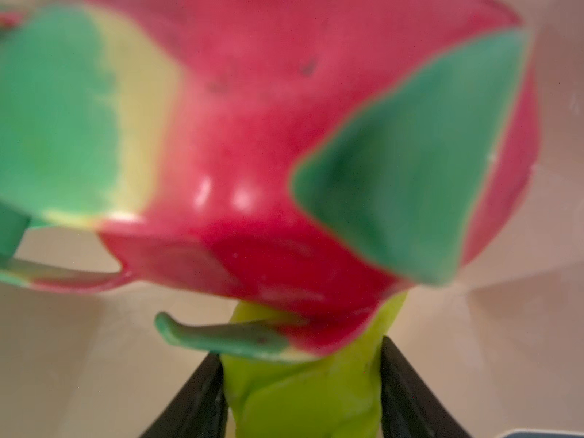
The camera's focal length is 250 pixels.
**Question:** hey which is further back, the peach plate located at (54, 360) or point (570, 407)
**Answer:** peach plate located at (54, 360)

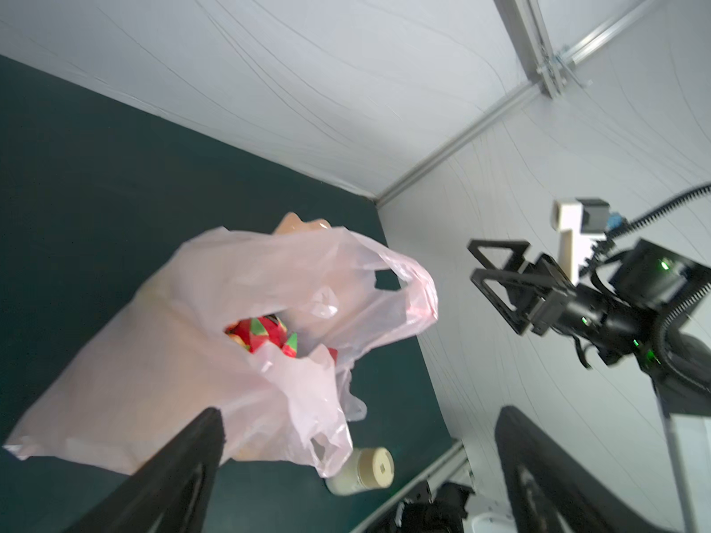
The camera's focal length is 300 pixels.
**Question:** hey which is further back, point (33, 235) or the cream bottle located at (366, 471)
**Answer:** cream bottle located at (366, 471)

